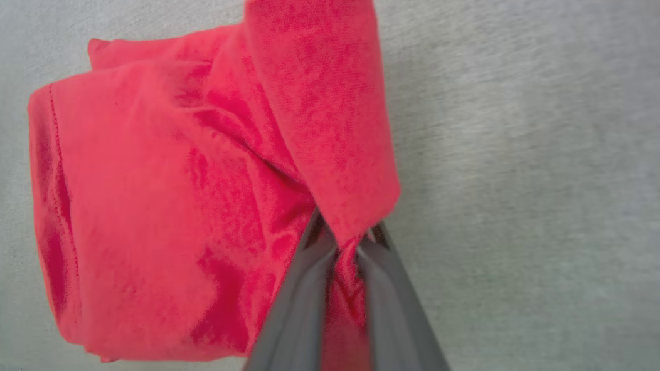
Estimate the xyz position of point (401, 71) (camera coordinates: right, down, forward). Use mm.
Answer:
(32, -50, 132)

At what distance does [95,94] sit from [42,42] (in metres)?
0.158

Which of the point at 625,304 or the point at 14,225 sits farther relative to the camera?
the point at 14,225

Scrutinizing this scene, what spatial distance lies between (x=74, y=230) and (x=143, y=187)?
2.24 inches

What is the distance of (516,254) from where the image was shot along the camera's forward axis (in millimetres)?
117

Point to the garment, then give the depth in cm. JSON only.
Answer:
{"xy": [162, 212], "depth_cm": 13.5}

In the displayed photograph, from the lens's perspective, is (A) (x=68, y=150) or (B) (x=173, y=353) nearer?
(B) (x=173, y=353)

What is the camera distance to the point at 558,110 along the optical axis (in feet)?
0.366

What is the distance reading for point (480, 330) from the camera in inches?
4.85

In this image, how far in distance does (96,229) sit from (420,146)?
0.159 meters

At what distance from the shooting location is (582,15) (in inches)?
4.28

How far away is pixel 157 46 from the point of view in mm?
165

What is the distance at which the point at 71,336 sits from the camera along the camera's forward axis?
162mm

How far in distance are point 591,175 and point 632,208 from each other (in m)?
0.018

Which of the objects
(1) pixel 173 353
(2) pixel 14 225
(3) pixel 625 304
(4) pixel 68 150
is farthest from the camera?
(2) pixel 14 225

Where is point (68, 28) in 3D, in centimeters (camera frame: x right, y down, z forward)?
(-19.6, -11.8, 22.7)

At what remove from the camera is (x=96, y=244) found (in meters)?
0.150

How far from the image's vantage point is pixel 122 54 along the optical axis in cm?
17.5
